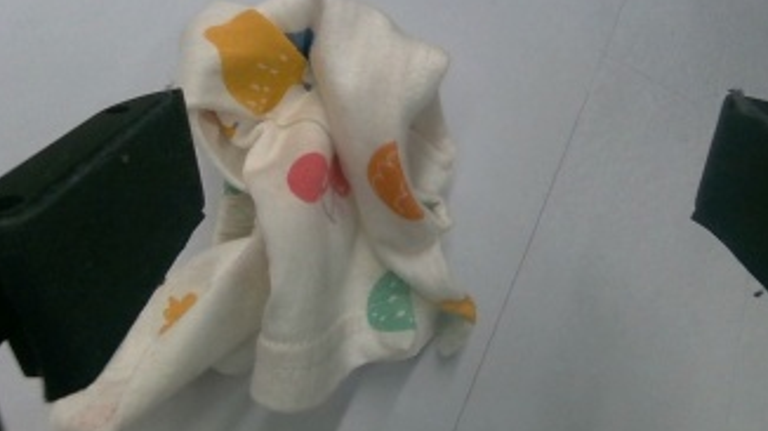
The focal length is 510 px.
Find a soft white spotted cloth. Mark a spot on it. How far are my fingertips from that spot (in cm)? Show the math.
Where the fingertips would meet: at (437, 136), depth: about 10.8 cm
Soft white spotted cloth: at (319, 293), depth: about 13.2 cm
Ahead = object depth - fingertip depth = 13.2 - 10.8 = 2.4 cm
Right of the fingertips: about -2.9 cm
Down from the fingertips: about 4.0 cm
Total distance = sqrt(ahead^2 + right^2 + down^2) = sqrt(2.4^2 + (-2.9)^2 + 4.0^2) = 5.5 cm
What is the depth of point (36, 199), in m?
0.06
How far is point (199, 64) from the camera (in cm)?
12.9
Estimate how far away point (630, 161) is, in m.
0.23
